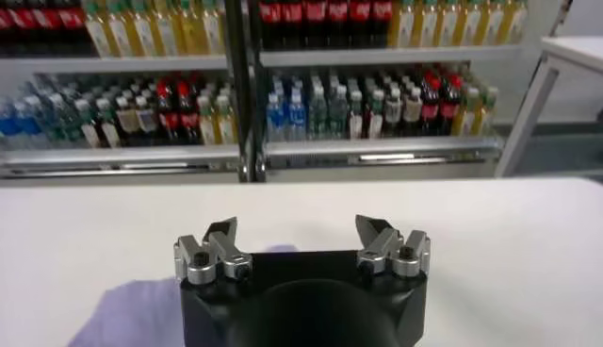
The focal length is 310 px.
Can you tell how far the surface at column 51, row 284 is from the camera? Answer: 24.3 centimeters
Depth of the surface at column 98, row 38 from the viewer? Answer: 98.5 centimeters
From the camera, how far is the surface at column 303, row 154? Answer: 113.9 centimeters
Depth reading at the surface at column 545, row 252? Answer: 26.5 centimeters
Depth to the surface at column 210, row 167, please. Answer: 116.0 centimeters
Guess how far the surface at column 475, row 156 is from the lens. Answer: 121.1 centimeters
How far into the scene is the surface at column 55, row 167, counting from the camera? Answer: 112.5 centimeters
